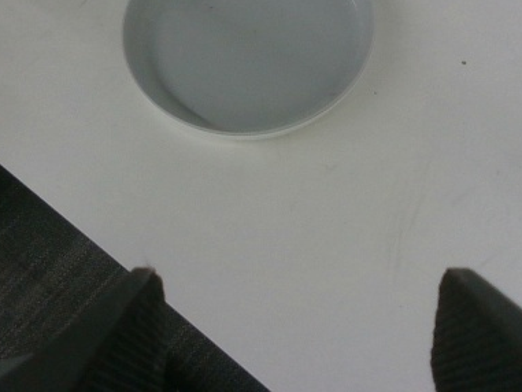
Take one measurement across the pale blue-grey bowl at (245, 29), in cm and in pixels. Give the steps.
True size ≈ 18.3 cm
Opposite edges: (122, 30), (373, 30)
Apparent size = 373 − 122 = 251 px
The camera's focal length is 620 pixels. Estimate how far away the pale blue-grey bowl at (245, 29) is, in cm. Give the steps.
Depth = focal length × true size ÷ apparent size = 620 × 18.3 ÷ 251 = 45.2 cm
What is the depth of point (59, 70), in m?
0.474
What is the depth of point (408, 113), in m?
0.426
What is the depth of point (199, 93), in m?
0.445
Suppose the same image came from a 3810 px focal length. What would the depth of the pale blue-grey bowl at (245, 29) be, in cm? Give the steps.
Depth = focal length × true size ÷ apparent size = 3810 × 18.3 ÷ 251 = 277.8 cm
